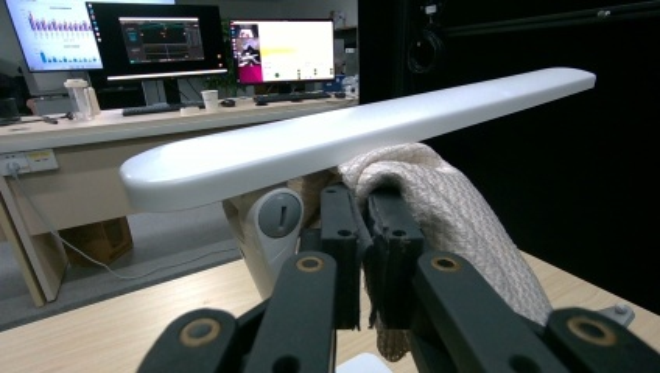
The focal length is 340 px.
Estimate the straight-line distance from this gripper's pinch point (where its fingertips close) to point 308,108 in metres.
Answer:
1.706

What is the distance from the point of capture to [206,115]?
1528 mm

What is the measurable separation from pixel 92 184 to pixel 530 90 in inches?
66.30

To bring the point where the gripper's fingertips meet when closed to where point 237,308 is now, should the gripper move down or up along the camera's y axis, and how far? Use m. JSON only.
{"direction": "down", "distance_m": 0.164}

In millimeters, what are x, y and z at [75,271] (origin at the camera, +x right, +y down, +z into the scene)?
(-1300, 431, 1711)

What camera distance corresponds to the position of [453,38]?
1291mm

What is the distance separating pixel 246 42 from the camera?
1.899 m

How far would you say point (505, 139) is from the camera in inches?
48.24

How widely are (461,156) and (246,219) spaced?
1428 mm

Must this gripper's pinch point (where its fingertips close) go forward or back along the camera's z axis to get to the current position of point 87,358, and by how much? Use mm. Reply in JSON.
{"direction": "forward", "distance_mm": 290}

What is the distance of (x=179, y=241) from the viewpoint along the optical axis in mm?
1961

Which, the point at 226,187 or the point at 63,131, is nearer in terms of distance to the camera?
the point at 226,187

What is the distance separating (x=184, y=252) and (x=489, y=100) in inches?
76.84

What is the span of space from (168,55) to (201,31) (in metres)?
0.214

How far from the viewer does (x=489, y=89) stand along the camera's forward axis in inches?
6.69

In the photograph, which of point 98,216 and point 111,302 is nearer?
point 111,302

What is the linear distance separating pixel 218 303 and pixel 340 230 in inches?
18.29

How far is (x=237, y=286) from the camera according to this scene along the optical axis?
52.3 centimetres

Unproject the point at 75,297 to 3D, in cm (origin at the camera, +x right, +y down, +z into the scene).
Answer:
(-114.8, 50.0, 151.1)

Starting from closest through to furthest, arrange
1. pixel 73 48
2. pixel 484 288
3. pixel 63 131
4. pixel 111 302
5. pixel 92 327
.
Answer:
pixel 484 288 < pixel 92 327 < pixel 111 302 < pixel 63 131 < pixel 73 48

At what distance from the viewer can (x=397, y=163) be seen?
0.104m

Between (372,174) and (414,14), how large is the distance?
151.2 cm

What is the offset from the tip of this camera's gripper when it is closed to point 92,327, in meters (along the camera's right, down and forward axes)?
(-0.330, 0.182, 0.339)

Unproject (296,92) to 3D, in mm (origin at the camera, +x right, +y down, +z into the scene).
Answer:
(-207, -588, 2096)

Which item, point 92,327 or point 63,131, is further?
point 63,131

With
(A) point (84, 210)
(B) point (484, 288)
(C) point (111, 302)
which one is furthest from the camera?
(A) point (84, 210)

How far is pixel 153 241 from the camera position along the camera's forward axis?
197.0 cm
